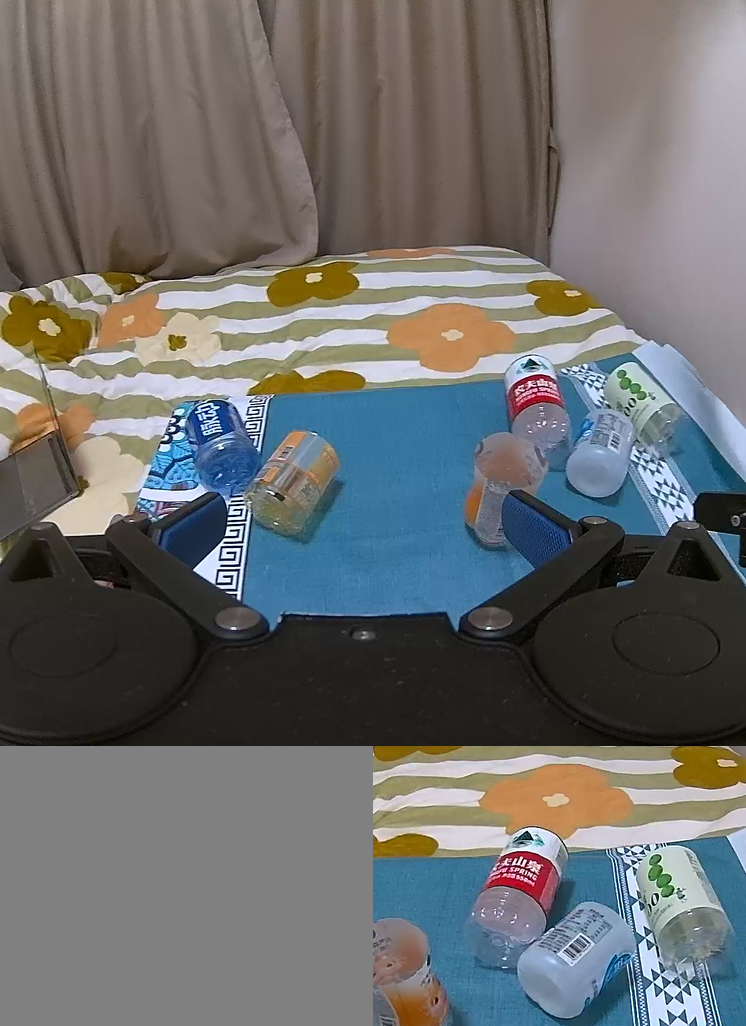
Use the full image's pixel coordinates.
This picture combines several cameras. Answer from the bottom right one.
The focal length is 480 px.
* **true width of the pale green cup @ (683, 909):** 5.9 centimeters
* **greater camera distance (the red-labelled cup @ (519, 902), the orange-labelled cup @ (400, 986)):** The red-labelled cup
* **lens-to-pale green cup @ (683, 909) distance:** 35.6 centimeters
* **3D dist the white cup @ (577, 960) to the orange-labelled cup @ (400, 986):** 11.9 centimeters
